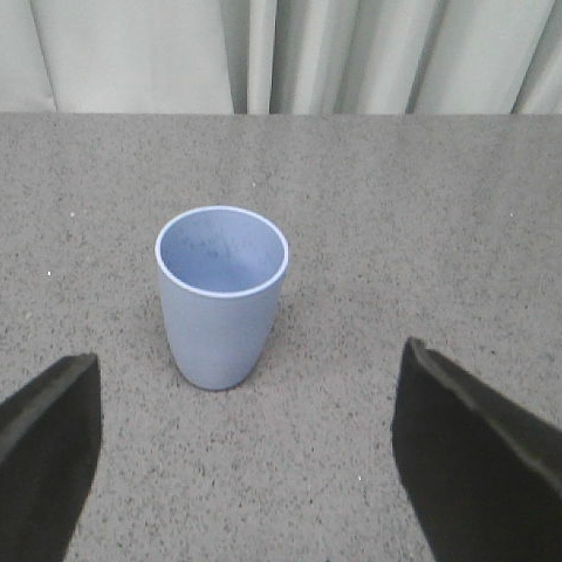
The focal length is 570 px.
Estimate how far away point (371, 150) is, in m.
0.628
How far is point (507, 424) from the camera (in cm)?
8.1
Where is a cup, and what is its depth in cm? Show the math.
Position in the image: (221, 256)
Edge pixels: (221, 206), (221, 389)
Size in the image = 389 - 206 = 183 px
Actual size ~ 12.0 cm
Depth = focal length * actual size / size in the image = 570 * 12.0 / 183 = 37.4 cm
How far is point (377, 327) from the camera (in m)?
0.438
